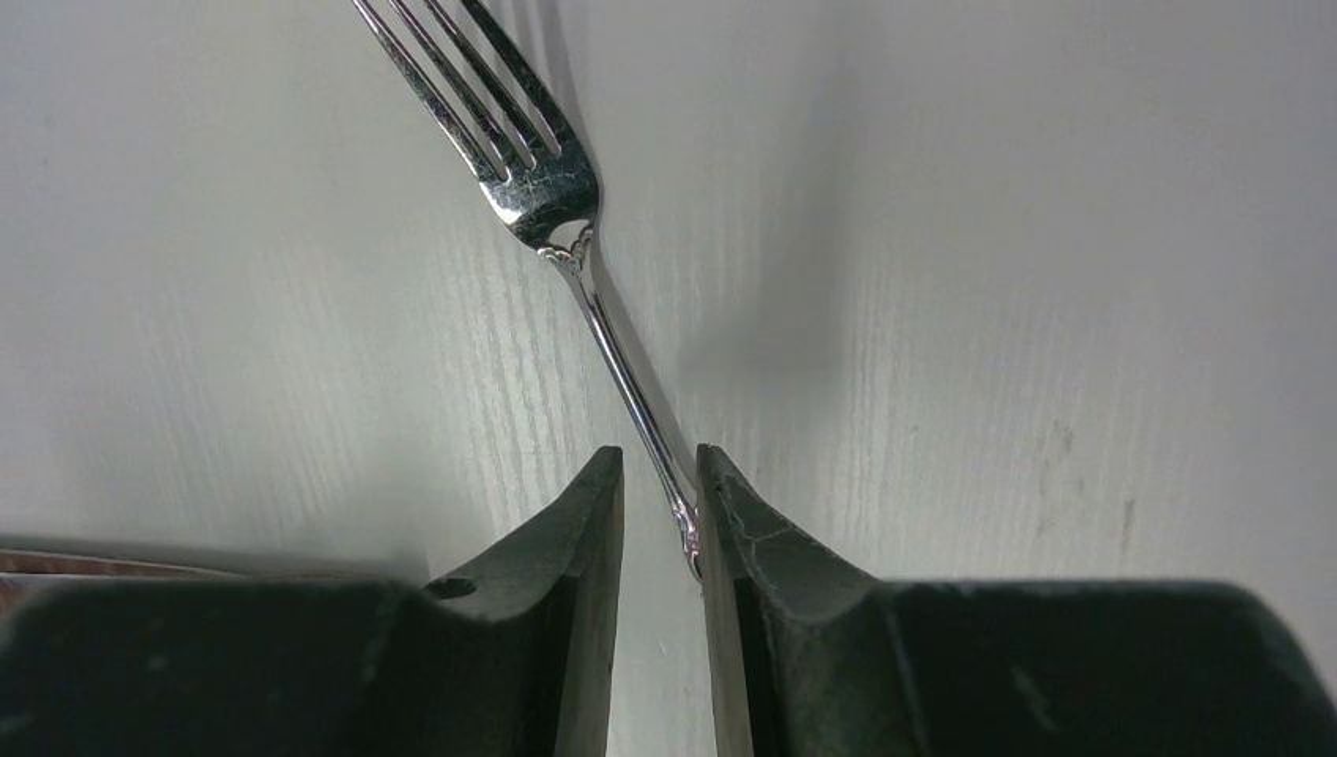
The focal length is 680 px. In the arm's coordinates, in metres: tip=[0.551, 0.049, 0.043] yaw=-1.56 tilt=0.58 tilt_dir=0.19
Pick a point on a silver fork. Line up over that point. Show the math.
Silver fork: pixel (536, 177)
Where the gripper would land: (672, 410)
Gap right in the picture: about -0.032 m
Gap up in the picture: about 0.058 m
Picture right, in the arm's axes = (cos(yaw), sin(yaw)) = (cos(-1.56), sin(-1.56)) = (0.011, -1.000)
Picture up, in the arm's axes = (-sin(yaw), cos(yaw)) = (1.000, 0.011)
Move = gap right * picture right + gap up * picture up = -0.032 * (0.011, -1.000) + 0.058 * (1.000, 0.011) = (0.058, 0.033) m
New position = tip + move = (0.551, 0.049) + (0.058, 0.033) = (0.609, 0.082) m
Length of the move = sqrt(0.058^2 + 0.033^2) = 0.067 m
Lined up before the move (within 0.02 m)? 0.067 >= 0.02, so no
